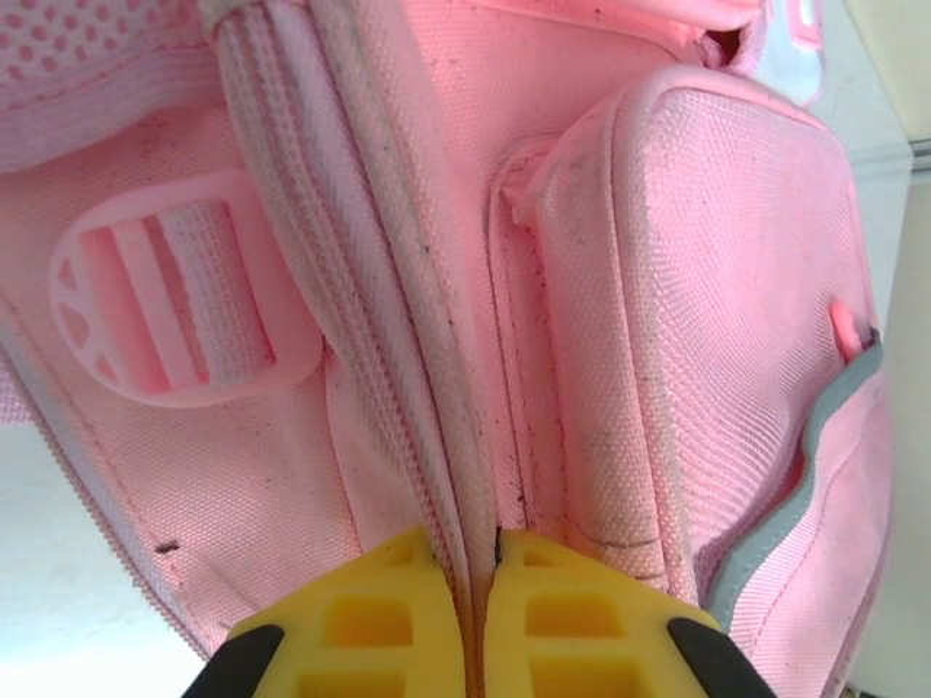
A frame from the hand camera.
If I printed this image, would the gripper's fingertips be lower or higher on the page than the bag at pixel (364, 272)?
Lower
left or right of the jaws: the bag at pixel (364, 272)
Left
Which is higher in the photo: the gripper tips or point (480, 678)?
The gripper tips
